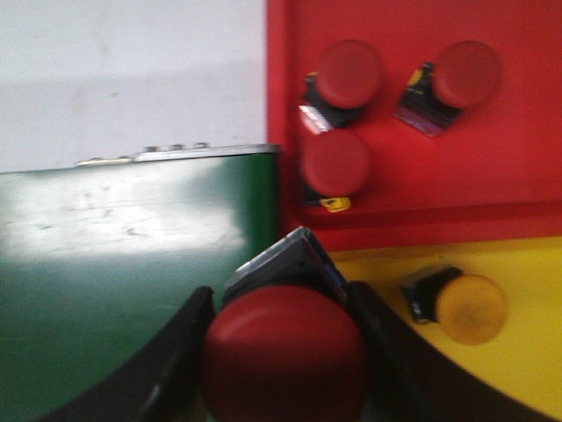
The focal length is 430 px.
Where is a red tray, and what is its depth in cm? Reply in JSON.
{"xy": [485, 180], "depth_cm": 31.1}
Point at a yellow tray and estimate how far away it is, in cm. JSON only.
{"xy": [520, 362], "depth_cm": 30.7}
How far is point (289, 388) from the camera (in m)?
0.083
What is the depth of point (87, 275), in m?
0.236
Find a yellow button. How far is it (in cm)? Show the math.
Location: (471, 307)
Edges: (447, 284), (496, 334)
Size in pixels = √((496 - 447)² + (334 - 284)²) = 70 px
Physical size ≈ 3.7 cm
Depth = focal length × physical size / size in pixels = 430 × 3.7 / 70 = 22.7 cm
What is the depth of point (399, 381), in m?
0.072
